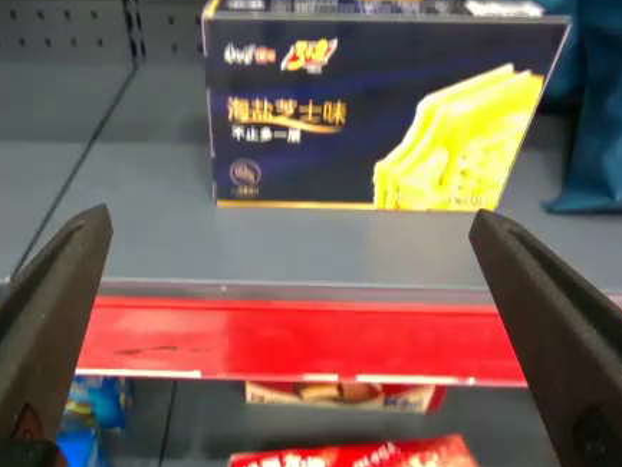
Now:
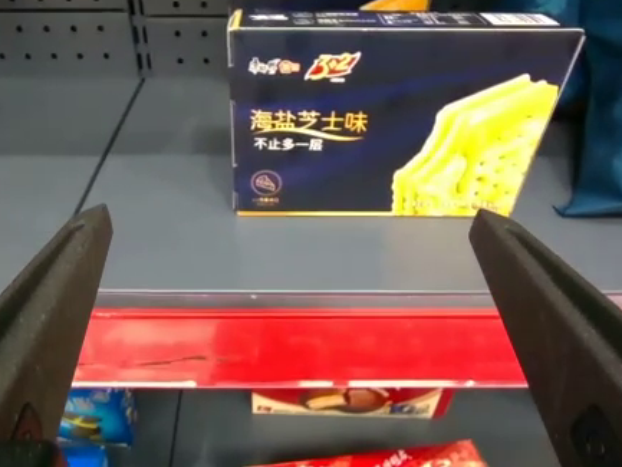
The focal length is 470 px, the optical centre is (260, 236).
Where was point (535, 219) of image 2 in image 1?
[524, 215]
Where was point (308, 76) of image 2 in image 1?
[284, 66]
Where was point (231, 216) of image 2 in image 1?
[212, 205]
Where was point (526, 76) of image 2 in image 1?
[509, 68]
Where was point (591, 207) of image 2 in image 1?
[580, 204]
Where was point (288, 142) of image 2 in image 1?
[265, 133]
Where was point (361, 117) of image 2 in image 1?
[339, 107]
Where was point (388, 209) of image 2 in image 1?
[370, 201]
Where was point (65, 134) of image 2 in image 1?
[54, 121]
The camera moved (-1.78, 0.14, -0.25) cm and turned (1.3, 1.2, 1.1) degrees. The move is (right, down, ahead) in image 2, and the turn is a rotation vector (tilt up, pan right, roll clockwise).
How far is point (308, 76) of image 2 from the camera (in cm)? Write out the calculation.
Same point in image 1: (284, 66)
Lens distortion: small
Corrected for the turn = (284, 66) rotated by (-1.3, -1.2, -1.1) degrees = (271, 78)
Shift in x = 271 - 308 = -37 px
Pixels from centre = 271 - 260 = 11 px
Depth = (focal length * move right - pixels from centre * move ahead) / shift = (470 * (-1.78) - 11 * (-0.25)) / (-37) = (-836.6 - (-2.75)) / (-37) = -833.85 / (-37) = 22.5 cm
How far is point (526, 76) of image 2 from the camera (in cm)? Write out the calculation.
Same point in image 1: (509, 68)
Lens distortion: small
Corrected for the turn = (509, 68) rotated by (-1.3, -1.2, -1.1) degrees = (492, 77)
Shift in x = 492 - 526 = -34 px
Pixels from centre = 492 - 260 = 232 px
Depth = (focal length * move right - pixels from centre * move ahead) / shift = (470 * (-1.78) - 232 * (-0.25)) / (-34) = (-836.6 - (-58)) / (-34) = -778.6 / (-34) = 22.9 cm
